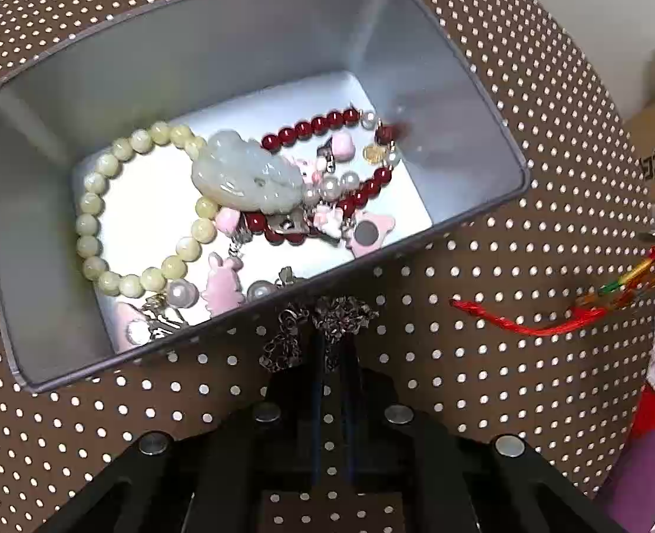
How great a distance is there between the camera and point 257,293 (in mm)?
155

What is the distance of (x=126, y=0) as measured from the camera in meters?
0.173

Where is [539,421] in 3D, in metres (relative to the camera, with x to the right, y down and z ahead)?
(0.127, 0.094, 0.175)

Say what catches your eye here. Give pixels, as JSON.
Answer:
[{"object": "dark silver chain", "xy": [295, 338]}, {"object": "red bead bracelet", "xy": [313, 128]}, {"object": "jade pendant", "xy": [245, 173]}, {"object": "pale green bead bracelet", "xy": [94, 226]}]

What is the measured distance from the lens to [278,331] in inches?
6.19

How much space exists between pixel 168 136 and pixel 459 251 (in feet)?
0.530

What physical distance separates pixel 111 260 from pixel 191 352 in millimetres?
58

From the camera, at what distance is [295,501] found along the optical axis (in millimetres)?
147

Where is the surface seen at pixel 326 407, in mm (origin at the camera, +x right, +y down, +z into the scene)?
(-1, 64, 156)

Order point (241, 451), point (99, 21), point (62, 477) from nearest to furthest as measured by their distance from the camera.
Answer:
point (241, 451) → point (62, 477) → point (99, 21)

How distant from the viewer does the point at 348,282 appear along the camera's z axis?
0.552 ft

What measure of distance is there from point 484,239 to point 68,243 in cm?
21.6

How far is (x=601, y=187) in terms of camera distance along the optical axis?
8.42 inches

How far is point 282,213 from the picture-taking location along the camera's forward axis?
0.158 m

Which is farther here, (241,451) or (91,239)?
(91,239)

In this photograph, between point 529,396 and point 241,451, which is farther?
point 529,396

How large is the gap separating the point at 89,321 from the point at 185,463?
0.352 ft

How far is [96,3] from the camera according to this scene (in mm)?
169
